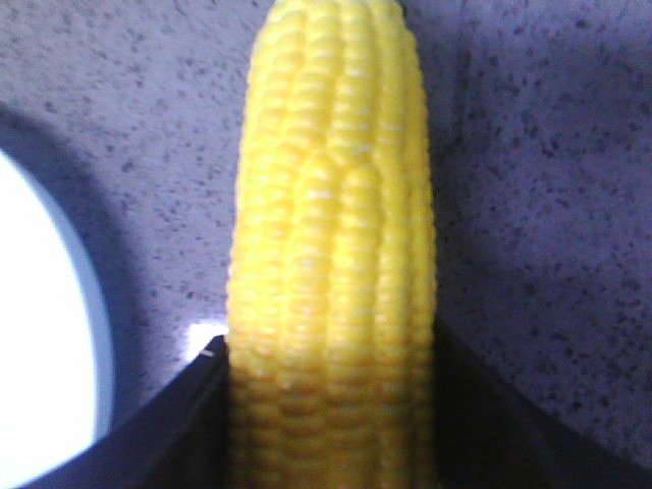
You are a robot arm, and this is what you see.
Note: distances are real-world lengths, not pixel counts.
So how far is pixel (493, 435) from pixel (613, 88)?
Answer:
About 0.101 meters
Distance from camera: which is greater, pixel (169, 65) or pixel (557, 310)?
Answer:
Pixel (169, 65)
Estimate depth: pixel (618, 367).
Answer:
About 0.132 meters
